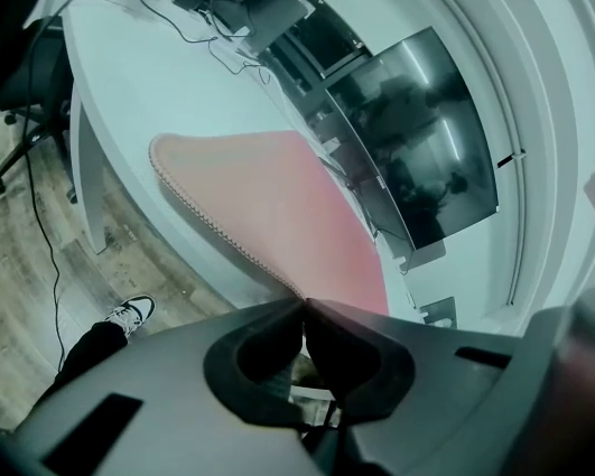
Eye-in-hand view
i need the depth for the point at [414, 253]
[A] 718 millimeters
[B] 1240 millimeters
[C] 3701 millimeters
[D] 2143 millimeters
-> [A]
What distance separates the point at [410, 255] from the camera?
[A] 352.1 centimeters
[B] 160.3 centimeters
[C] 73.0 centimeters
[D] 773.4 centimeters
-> [C]
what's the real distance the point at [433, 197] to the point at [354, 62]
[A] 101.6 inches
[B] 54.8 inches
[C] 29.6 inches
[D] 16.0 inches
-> [C]
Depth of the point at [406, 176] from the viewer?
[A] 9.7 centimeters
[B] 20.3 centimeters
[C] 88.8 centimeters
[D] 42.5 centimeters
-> [D]
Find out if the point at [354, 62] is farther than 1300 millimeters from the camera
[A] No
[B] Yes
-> [A]
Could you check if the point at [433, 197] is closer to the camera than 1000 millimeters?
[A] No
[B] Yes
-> [B]
